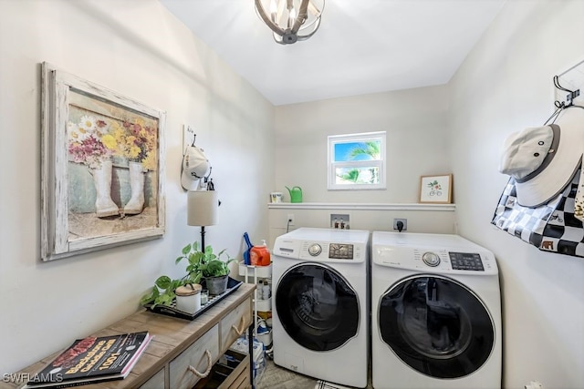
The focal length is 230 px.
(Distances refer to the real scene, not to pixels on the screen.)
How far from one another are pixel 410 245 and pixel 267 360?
144 cm

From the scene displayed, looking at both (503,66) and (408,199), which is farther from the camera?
(408,199)

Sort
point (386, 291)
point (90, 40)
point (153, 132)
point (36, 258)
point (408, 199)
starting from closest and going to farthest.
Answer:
1. point (36, 258)
2. point (90, 40)
3. point (153, 132)
4. point (386, 291)
5. point (408, 199)

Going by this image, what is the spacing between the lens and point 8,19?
739 millimetres

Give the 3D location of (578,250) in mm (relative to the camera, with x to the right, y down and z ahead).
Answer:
(886, 175, 711)

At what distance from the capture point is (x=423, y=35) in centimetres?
154

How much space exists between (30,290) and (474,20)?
252 cm

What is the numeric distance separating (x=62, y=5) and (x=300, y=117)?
208 cm

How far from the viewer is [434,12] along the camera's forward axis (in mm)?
1346

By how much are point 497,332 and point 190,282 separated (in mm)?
1686

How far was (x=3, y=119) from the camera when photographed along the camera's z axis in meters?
0.72

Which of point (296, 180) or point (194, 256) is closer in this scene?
point (194, 256)

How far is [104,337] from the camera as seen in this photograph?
0.89m

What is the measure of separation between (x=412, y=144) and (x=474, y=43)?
35.5 inches

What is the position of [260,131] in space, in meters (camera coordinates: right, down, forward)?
(-0.33, -0.66, 2.42)

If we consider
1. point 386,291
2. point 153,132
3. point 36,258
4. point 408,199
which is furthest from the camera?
point 408,199

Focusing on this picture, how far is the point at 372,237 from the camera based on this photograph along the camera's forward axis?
186cm

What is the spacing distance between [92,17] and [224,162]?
1017 mm

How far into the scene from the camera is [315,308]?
1.65 meters

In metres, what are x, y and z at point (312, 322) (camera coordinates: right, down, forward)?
(0.15, 0.93, 1.66)

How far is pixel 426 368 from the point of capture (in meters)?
1.40

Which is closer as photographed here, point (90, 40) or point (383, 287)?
point (90, 40)

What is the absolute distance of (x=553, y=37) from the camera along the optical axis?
3.11 ft
